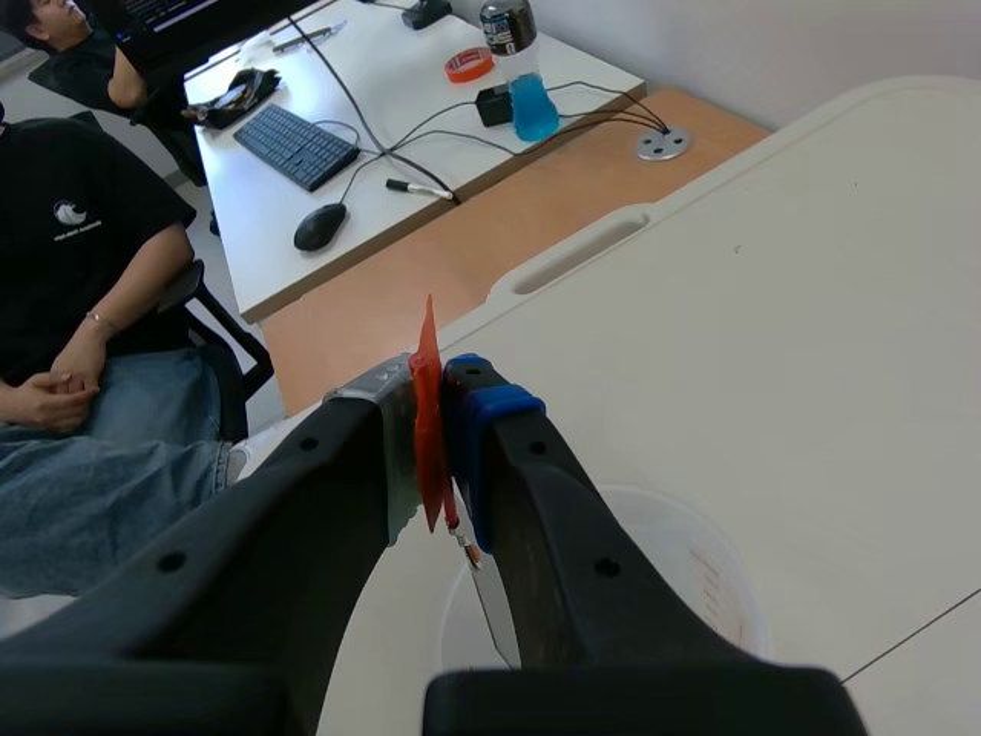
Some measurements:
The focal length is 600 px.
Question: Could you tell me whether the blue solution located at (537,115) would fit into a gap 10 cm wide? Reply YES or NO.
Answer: YES.

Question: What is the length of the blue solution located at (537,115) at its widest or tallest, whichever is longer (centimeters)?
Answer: About 9.5 cm.

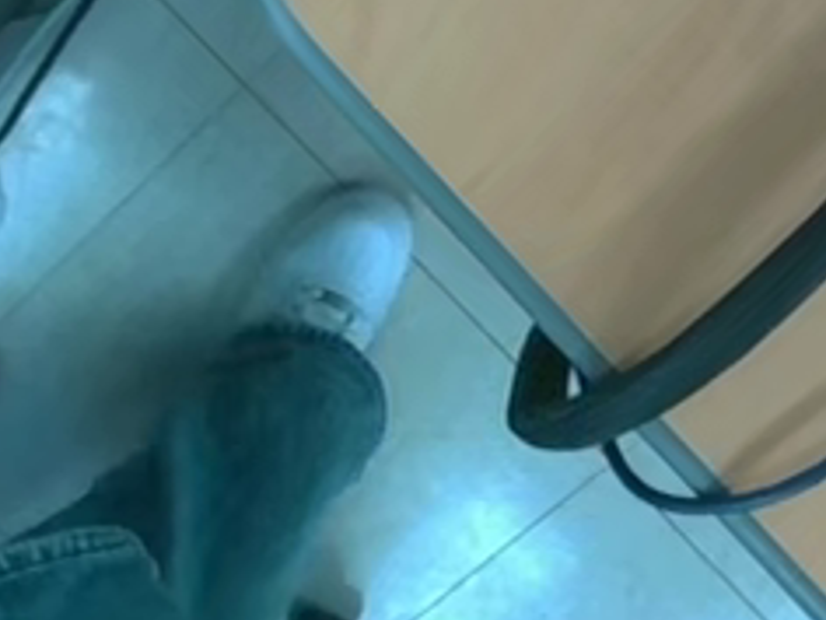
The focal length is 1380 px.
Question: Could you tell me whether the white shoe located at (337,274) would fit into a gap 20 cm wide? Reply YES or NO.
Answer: YES.

